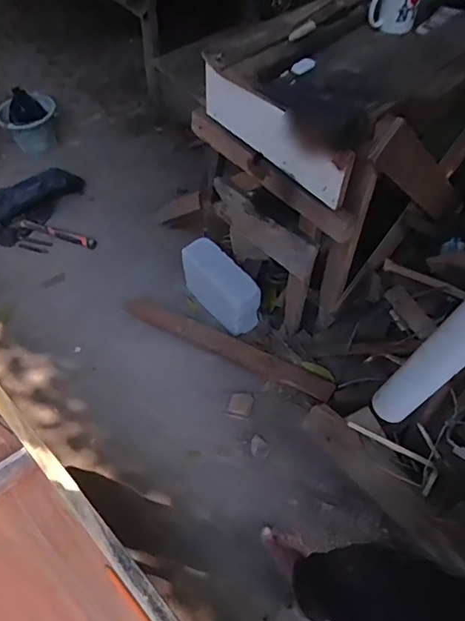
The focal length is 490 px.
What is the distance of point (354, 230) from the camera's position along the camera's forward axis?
1101mm

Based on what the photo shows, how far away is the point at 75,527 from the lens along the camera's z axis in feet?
2.994

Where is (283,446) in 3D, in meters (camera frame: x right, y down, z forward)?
(0.139, 0.376, 1.319)

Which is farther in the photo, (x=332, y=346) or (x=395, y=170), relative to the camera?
(x=332, y=346)

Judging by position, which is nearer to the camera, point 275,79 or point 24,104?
point 275,79

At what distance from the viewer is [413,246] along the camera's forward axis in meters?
1.287

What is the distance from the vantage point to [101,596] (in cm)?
85.0

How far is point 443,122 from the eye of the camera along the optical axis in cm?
121.8

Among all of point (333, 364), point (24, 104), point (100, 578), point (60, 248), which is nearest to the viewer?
point (100, 578)

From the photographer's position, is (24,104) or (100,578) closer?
(100,578)

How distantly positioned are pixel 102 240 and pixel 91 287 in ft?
0.672

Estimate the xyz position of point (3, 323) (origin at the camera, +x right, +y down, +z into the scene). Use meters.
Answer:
(-0.787, 0.046, 1.622)

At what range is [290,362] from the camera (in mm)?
1454

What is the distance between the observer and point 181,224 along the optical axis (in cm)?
185.6

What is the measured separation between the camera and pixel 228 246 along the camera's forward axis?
1.814 m

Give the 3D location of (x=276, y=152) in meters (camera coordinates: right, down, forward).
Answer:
(0.090, -0.329, 1.088)

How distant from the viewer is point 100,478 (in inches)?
50.00

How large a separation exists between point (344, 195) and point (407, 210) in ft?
0.998

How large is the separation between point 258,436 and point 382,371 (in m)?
0.384

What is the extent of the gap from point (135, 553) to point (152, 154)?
1618 mm

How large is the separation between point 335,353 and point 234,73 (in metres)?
0.781

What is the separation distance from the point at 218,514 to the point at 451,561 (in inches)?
22.95

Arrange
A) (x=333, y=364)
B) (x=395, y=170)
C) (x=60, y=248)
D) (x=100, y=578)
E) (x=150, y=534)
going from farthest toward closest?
(x=60, y=248) > (x=333, y=364) > (x=150, y=534) > (x=395, y=170) > (x=100, y=578)
